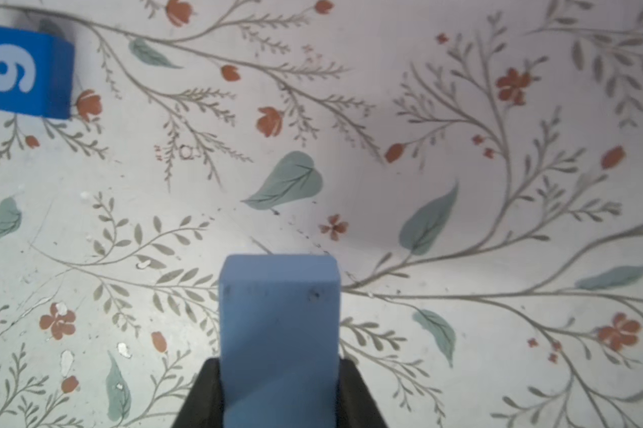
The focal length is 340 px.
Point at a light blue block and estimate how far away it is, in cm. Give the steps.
Pixel: (278, 292)
Edge pixels: (220, 376), (337, 376)
Span in the image = 337 - 220 = 117 px
Real span ≈ 2.8 cm
Distance = focal length × real span / span in the image = 340 × 2.8 / 117 = 8.1 cm
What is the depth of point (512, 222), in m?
0.14
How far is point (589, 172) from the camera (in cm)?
13.5
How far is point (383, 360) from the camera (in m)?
0.15
